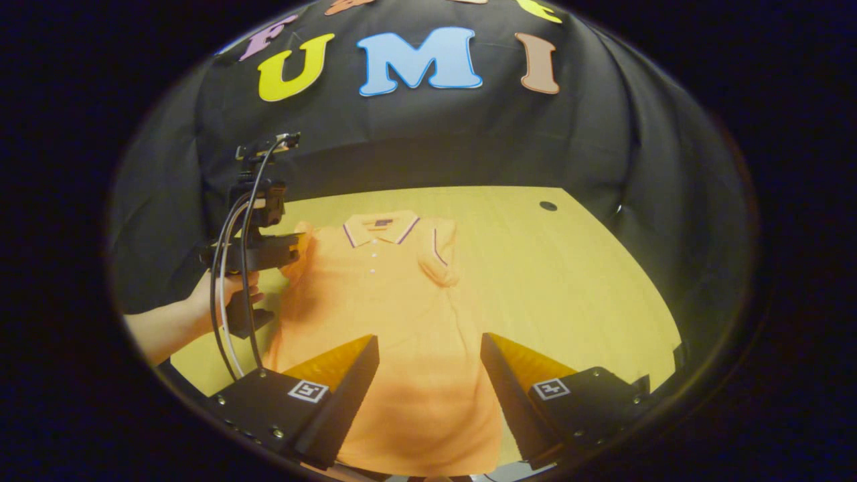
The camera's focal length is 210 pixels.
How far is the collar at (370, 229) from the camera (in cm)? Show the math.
Real span ≈ 14.6 cm
Opposite edges: (344, 232), (413, 225)
Apparent span = √((413 − 344)² + (232 − 225)²) = 69 px
Depth = focal length × real span / apparent span = 210 × 14.6 / 69 = 44.4 cm
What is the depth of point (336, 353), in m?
0.109
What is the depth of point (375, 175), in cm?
59.1
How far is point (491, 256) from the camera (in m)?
0.367
